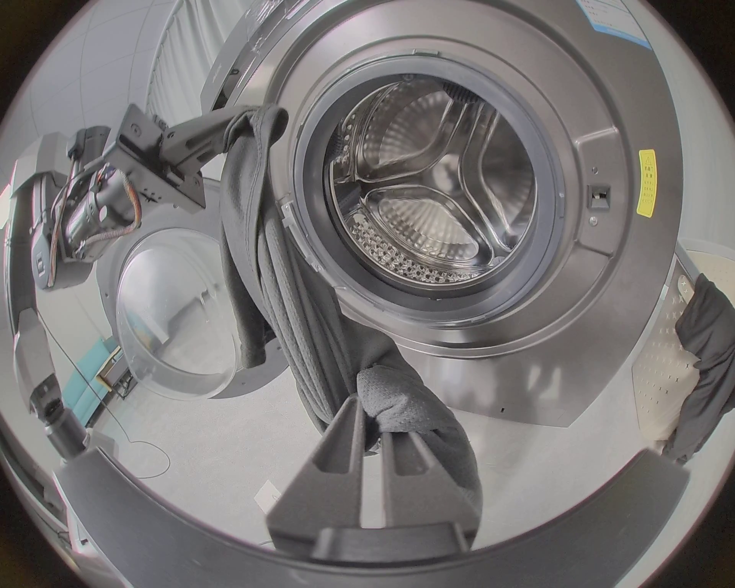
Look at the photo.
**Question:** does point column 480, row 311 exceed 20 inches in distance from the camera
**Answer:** nope

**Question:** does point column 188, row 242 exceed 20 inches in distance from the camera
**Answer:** nope

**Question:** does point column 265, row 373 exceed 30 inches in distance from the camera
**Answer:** nope

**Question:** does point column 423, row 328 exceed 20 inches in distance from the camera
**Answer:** nope

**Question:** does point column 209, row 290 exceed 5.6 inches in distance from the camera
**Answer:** yep

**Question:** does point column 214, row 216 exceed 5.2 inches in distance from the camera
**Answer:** yep

